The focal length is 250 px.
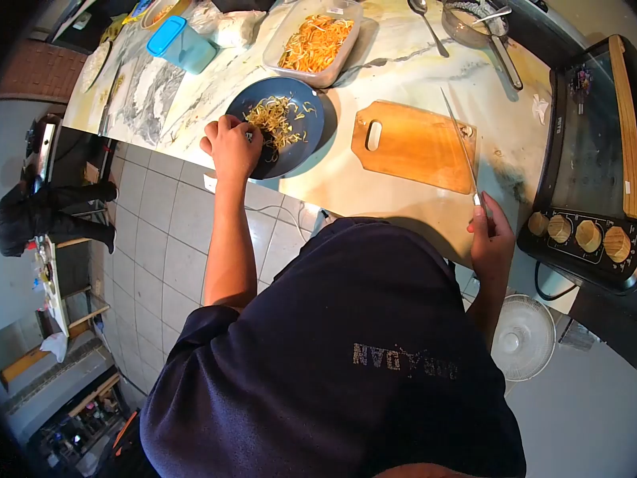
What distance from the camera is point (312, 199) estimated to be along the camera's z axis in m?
0.46

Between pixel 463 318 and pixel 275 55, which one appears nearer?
pixel 463 318

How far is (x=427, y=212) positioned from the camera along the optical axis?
1.388 feet

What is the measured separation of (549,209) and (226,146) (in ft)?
1.92

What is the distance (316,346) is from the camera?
169mm

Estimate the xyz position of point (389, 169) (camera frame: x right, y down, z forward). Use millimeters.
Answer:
(123, -123, 407)

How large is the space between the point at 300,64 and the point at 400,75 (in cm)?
19.2

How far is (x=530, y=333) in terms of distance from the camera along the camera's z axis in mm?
837

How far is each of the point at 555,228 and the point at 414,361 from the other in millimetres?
335

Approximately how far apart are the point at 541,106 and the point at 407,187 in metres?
0.41

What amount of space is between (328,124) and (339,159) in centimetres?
7.2

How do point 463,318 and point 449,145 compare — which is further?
point 449,145

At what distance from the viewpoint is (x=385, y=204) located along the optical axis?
437mm

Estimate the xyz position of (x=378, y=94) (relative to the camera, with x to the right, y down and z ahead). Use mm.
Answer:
(108, -276, 397)

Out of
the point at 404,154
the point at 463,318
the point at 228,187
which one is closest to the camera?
the point at 463,318

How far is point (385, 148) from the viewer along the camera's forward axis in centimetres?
40.2

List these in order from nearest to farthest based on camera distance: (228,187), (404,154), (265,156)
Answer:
(228,187), (404,154), (265,156)

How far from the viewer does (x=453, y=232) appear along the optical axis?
413 millimetres

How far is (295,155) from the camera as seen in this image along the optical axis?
0.42m

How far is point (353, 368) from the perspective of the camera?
0.503 ft

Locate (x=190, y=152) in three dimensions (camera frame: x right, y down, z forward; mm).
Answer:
(-296, -197, 481)

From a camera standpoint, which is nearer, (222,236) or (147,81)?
(222,236)

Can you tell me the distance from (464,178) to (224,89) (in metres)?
0.53
